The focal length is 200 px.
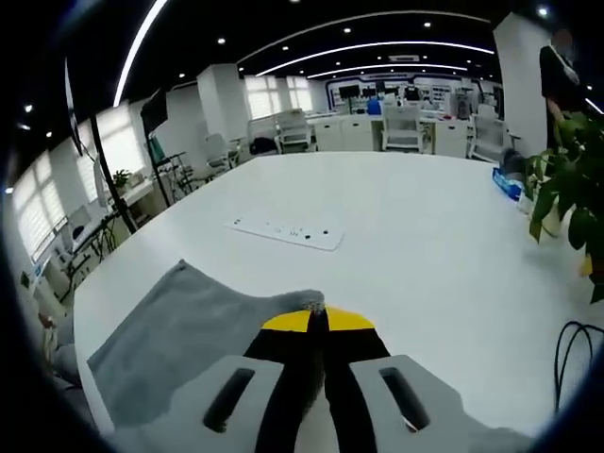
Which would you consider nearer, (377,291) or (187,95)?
(377,291)

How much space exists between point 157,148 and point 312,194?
68.76 inches

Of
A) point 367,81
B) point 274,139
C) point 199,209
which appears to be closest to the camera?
point 199,209

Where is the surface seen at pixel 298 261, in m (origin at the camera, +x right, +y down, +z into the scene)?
(-0.021, 0.066, 0.311)

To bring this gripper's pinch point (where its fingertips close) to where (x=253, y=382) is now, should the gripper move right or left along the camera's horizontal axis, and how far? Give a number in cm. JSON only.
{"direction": "left", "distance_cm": 3.0}

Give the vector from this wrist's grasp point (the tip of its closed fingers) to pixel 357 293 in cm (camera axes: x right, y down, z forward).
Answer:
(4.7, 3.9, 11.2)

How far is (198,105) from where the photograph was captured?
12.658 ft

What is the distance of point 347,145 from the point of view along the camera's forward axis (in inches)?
97.44

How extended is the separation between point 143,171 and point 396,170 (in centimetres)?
487.0

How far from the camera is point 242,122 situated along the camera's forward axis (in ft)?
13.25

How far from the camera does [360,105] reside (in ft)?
15.97

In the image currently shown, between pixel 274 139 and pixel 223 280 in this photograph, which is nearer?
pixel 223 280

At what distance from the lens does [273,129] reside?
2632 millimetres

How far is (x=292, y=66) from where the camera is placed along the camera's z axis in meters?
4.98

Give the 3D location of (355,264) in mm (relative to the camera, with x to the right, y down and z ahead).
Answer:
(64, 65, 285)

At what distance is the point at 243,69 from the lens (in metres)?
4.19

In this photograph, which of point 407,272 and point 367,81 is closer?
point 407,272

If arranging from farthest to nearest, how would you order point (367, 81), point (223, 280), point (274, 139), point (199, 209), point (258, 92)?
point (367, 81) → point (258, 92) → point (274, 139) → point (199, 209) → point (223, 280)

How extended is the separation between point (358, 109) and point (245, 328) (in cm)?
594.9

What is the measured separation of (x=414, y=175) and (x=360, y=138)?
6.734 feet

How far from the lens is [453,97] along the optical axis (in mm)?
2004

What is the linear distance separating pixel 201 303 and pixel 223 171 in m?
3.18

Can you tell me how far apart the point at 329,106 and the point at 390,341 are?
697.3 centimetres

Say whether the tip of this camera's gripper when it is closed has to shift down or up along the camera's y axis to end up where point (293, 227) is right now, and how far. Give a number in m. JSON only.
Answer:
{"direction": "up", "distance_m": 0.040}

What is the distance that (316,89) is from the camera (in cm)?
584.8

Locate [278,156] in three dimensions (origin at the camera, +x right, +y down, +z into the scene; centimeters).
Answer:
(-17.5, -33.9, 100.6)

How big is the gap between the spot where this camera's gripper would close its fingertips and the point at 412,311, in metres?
0.14
